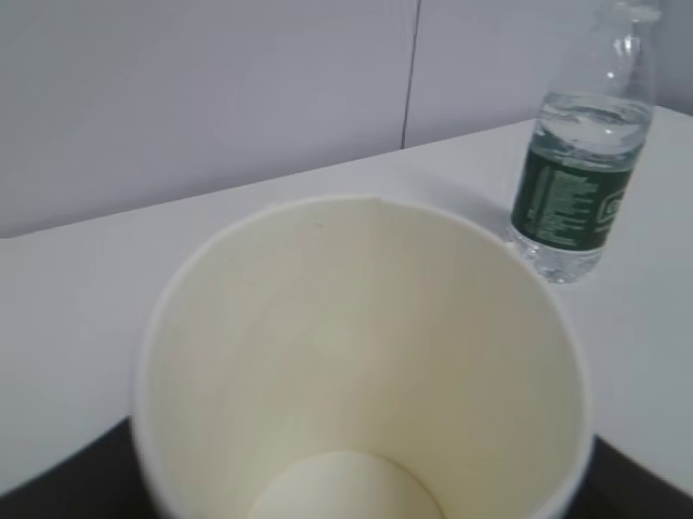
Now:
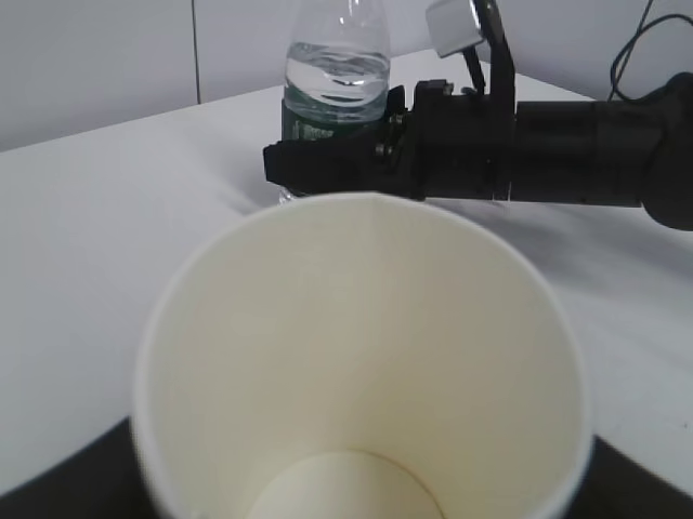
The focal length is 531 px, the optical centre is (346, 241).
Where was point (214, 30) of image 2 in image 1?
[425, 80]
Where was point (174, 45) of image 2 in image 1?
[390, 94]
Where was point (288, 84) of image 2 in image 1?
[542, 131]
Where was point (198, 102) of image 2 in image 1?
[400, 145]
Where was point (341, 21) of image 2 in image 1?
[610, 74]
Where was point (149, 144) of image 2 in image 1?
[368, 181]
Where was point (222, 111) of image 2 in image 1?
[426, 154]
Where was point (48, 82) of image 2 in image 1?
[288, 124]
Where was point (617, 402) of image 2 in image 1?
out of view
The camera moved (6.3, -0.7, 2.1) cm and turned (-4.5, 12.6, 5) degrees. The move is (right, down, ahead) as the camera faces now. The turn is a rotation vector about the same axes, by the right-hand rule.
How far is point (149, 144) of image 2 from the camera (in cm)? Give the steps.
Match in image 1: (368, 181)
Lens distortion: small
Without the rotation = (368, 181) rotated by (4.5, -12.6, -5) degrees = (242, 140)
Parallax in x = 242 - 149 = 93 px
Pixels from centre = 242 - 346 = -104 px
Depth = (focal length * move right - pixels from centre * move ahead) / parallax = (531 * 6.3 - (-104) * 2.1) / 93 = (3345.3 - (-218.4)) / 93 = 3563.7 / 93 = 38.3 cm
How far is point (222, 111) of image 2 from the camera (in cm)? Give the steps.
Match in image 1: (426, 154)
Lens distortion: small
Without the rotation = (426, 154) rotated by (4.5, -12.6, -5) degrees = (299, 110)
Parallax in x = 299 - 222 = 77 px
Pixels from centre = 299 - 346 = -47 px
Depth = (focal length * move right - pixels from centre * move ahead) / parallax = (531 * 6.3 - (-47) * 2.1) / 77 = (3345.3 - (-98.7)) / 77 = 3444 / 77 = 44.7 cm
